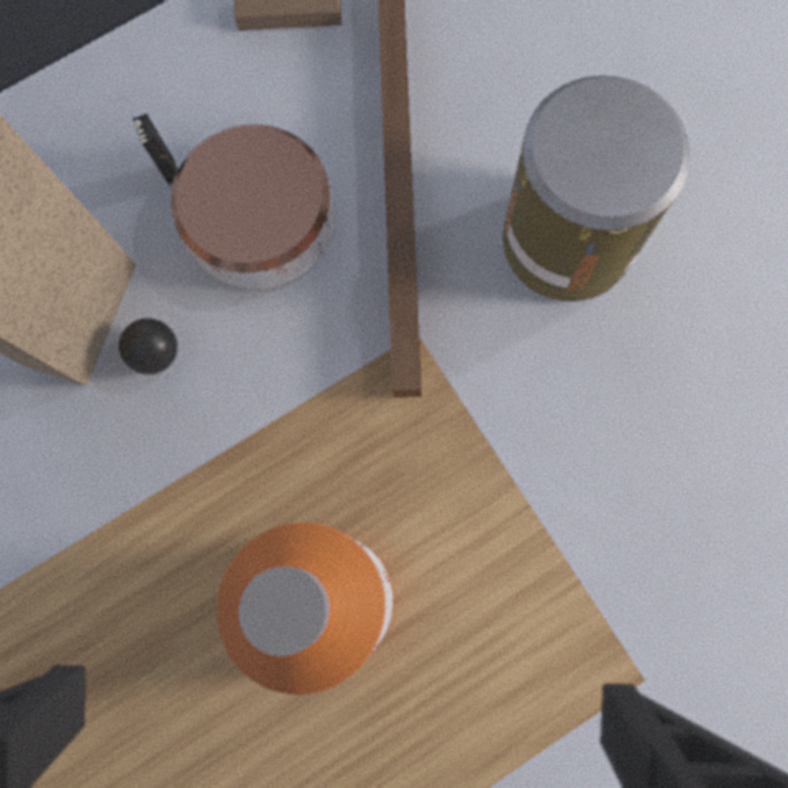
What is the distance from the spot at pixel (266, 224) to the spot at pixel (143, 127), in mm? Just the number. 78
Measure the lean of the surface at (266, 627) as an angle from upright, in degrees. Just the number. 90
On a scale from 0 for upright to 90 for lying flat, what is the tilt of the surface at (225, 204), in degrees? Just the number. 90
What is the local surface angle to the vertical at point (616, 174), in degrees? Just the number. 90
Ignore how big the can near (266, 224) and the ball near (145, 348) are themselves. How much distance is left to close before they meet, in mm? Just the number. 37
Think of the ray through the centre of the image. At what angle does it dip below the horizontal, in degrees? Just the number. 78
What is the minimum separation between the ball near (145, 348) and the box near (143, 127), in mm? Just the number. 82
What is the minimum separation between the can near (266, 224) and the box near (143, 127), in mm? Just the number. 8
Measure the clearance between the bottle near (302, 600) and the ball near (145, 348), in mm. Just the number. 115
